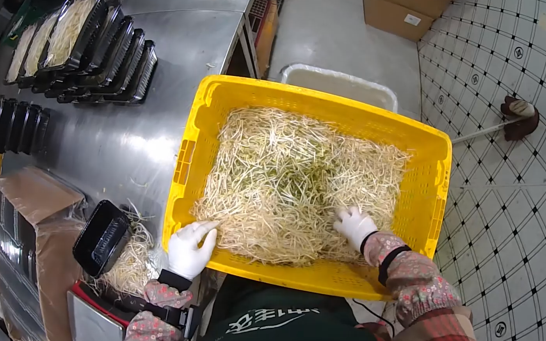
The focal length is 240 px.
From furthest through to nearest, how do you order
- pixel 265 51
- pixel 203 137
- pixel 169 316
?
pixel 265 51 > pixel 203 137 > pixel 169 316

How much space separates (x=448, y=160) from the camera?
439mm

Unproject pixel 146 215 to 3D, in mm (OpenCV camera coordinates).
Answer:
(-316, 110, 535)

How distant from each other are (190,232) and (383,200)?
1.675ft

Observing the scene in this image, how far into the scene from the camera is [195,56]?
22.39 inches

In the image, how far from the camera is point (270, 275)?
451 mm

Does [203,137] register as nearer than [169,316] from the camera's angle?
No

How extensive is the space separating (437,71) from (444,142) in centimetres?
112.6

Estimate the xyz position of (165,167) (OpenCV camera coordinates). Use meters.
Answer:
(-0.261, -0.010, 0.548)

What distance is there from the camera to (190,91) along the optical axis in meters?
0.569

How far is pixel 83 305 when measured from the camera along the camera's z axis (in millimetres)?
414

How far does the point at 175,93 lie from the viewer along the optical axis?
56.5cm

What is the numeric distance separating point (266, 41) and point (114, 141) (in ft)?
2.716

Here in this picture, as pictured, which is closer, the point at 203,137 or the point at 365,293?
the point at 365,293

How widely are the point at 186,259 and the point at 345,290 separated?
1.047ft

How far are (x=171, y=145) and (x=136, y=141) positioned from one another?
0.109m

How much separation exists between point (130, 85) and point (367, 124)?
587 mm

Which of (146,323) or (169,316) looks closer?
(146,323)

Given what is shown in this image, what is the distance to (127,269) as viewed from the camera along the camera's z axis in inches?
19.52

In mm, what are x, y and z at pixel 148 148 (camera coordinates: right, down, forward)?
(-317, -59, 553)

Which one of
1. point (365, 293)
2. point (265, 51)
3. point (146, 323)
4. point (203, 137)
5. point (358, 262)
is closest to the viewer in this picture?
point (146, 323)

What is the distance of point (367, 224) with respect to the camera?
1.781 feet

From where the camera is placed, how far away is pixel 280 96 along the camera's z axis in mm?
508
